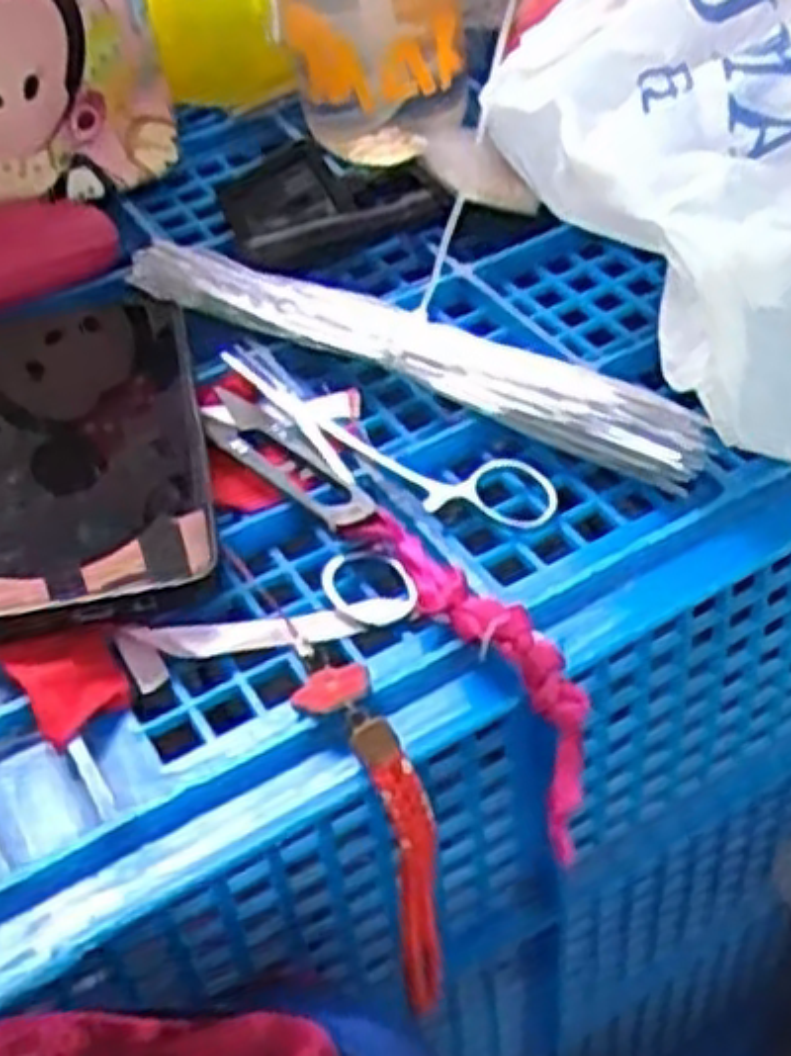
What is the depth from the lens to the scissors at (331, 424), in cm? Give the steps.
Edge pixels: (220, 355), (560, 505)
Real size across the view ≈ 12.8 cm
Apparent size = √((560 − 220)² + (505 − 355)²) = 372 px
Focal length ≈ 1310 px
Depth = focal length × real size ÷ apparent size = 1310 × 12.8 ÷ 372 = 45.1 cm
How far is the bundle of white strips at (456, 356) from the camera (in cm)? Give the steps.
Edge pixels: (139, 249), (708, 463)
Real size across the view ≈ 22.7 cm
Apparent size = √((708 − 139)² + (463 − 249)²) = 608 px
Depth = focal length × real size ÷ apparent size = 1310 × 22.7 ÷ 608 = 48.9 cm
